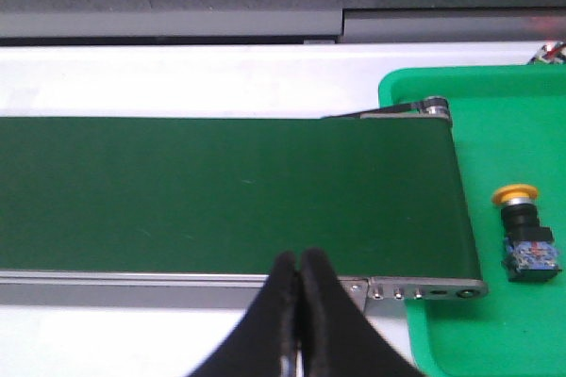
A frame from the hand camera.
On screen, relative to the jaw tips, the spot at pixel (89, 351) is lower.
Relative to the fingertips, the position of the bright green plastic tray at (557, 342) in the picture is lower.
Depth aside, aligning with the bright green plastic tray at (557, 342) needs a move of 19.2 centimeters to the right and 18.4 centimeters down.
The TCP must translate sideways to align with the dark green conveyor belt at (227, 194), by 6.2 centimeters to the left.
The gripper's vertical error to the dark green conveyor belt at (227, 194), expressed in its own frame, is 8.4 centimeters down.
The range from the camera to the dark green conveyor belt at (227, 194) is 37.0 centimeters.
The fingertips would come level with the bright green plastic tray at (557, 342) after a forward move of 18.9 centimeters.
